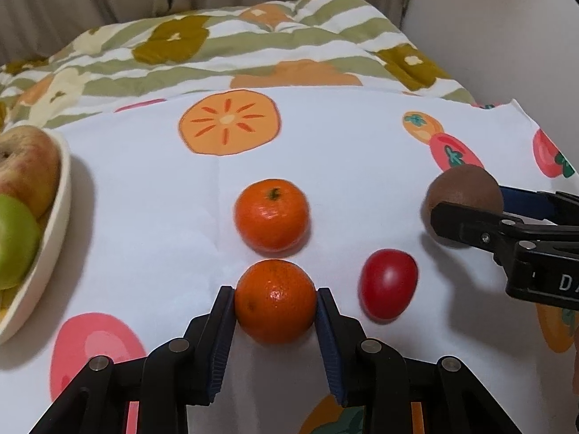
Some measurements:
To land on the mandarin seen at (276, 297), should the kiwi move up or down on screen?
Down.
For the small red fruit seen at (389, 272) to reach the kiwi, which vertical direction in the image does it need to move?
Up.
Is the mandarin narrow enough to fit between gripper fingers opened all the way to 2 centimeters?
No.
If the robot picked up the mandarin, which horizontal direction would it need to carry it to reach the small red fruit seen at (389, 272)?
Right.
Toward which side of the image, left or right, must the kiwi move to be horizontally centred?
Left.
